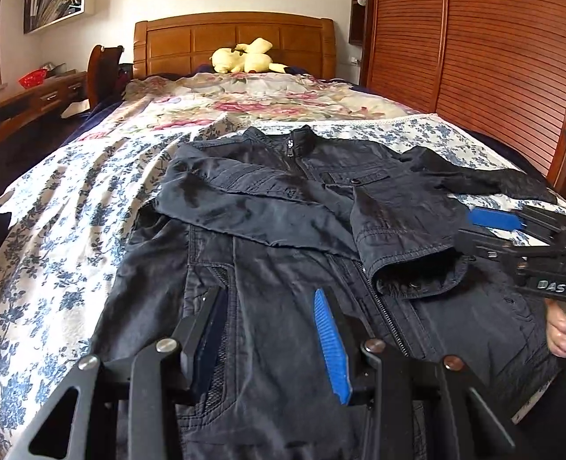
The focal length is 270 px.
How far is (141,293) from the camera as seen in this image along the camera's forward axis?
8.93 inches

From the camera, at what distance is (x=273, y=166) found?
1.609ft

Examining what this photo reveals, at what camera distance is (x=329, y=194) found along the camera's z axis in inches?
15.84

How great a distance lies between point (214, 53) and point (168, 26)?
0.44m

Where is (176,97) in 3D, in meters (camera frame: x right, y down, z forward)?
(-0.506, -0.634, 1.114)

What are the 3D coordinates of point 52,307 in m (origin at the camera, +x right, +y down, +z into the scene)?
(-0.238, 0.083, 0.197)

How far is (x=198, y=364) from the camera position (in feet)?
0.23

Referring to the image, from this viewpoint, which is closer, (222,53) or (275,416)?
(275,416)

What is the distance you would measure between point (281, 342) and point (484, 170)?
2.193 ft

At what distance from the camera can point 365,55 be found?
1452mm

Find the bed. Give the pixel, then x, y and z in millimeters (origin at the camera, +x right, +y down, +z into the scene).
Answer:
[54,204], at (-422, -45, 369)

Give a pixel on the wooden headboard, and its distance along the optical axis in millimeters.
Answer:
[235, 40], 1494 millimeters

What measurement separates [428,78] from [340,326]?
1.39 m

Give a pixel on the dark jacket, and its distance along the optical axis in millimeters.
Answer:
[296, 230], 325 millimeters

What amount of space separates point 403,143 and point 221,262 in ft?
2.06

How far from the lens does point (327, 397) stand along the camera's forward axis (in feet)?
0.51

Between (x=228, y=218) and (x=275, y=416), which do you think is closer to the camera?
(x=275, y=416)

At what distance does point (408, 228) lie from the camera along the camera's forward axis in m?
0.27

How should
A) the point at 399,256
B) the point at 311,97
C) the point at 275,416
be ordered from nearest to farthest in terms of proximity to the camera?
the point at 275,416
the point at 399,256
the point at 311,97

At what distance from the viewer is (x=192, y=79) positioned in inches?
52.08

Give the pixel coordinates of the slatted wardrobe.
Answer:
(496, 40)
